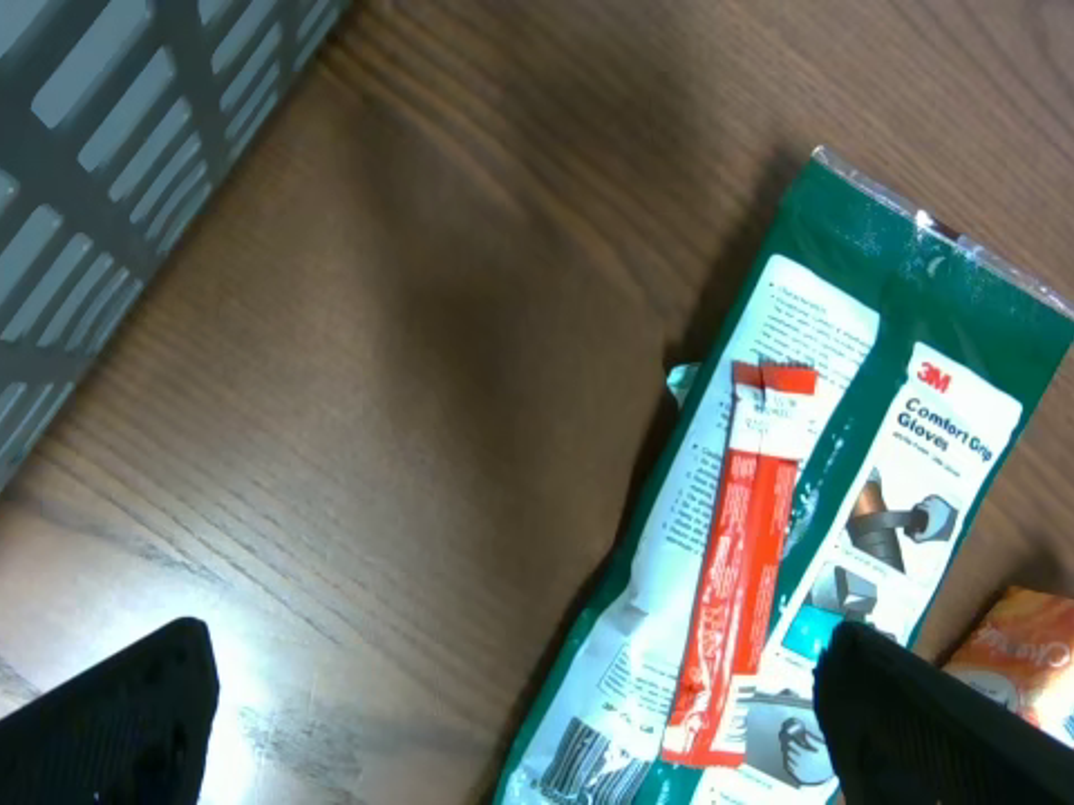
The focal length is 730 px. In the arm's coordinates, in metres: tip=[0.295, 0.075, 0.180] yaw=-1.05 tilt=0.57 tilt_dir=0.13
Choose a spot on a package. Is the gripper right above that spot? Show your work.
Package: pixel (880, 302)
Going straight down, the gripper lands at: (389, 524)
Offset right in the image ≈ 0.180 m
Offset up in the image ≈ 0.086 m
Image right, in the arm's axes = (cos(yaw), sin(yaw)) = (cos(-1.05), sin(-1.05)) = (0.498, -0.867)
Image up, in the arm's axes = (-sin(yaw), cos(yaw)) = (0.867, 0.498)
Move = offset right · image right + offset up · image up = 0.180 · (0.498, -0.867) + 0.086 · (0.867, 0.498) = (0.164, -0.113) m
New position = tip + move = (0.295, 0.075) + (0.164, -0.113) = (0.459, -0.038) m
Distance to move = √(0.164² + (-0.113)²) = 0.199 m
Lined up (within 0.02 m)? 0.199 ≥ 0.02, so no
